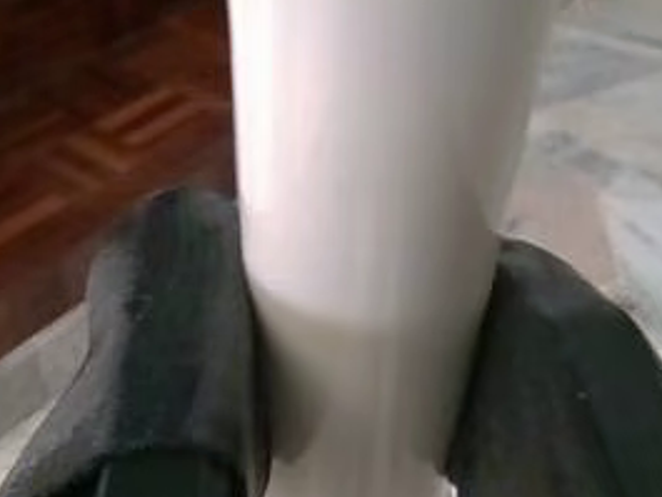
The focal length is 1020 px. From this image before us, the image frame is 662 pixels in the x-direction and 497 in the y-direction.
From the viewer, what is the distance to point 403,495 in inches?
3.81

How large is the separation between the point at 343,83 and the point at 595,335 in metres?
0.027

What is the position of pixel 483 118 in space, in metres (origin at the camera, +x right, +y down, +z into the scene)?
(0.010, -0.009, 0.068)

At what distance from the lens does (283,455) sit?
9.2 centimetres

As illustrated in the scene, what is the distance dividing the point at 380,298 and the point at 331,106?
0.055ft

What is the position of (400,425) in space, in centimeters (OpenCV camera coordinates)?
(0.6, 1.5, 8.8)

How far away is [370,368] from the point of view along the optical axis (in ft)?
0.269

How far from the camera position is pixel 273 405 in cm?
8.8

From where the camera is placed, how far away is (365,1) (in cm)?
6.1

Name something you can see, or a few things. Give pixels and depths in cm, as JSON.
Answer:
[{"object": "cream broom handle", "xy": [368, 113], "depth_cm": 6.6}]

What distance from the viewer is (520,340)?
8.0cm

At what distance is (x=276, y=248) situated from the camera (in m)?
0.077

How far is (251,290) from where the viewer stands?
0.273 feet
